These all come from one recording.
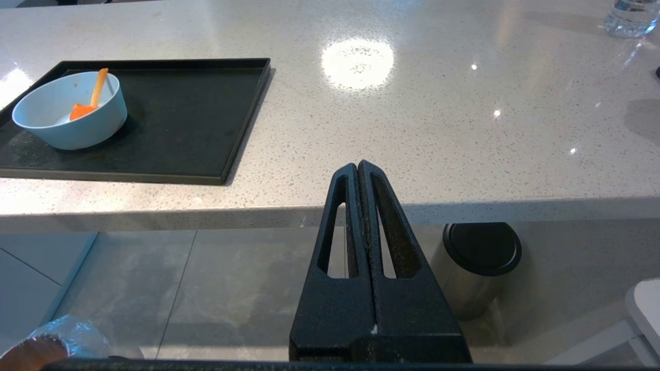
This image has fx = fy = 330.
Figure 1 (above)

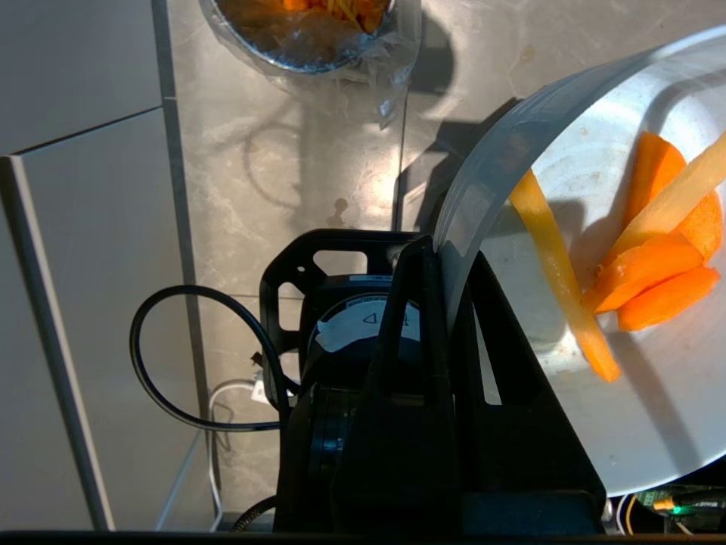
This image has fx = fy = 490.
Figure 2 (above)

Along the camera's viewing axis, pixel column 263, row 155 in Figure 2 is 807 millimetres out.
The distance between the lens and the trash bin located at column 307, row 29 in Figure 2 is 540 millimetres.
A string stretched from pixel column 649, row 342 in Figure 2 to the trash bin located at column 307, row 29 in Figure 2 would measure 478 millimetres.
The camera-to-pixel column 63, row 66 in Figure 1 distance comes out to 505 millimetres.
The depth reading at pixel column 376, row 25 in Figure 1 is 553 millimetres.
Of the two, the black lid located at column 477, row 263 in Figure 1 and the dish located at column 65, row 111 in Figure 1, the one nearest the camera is the dish.
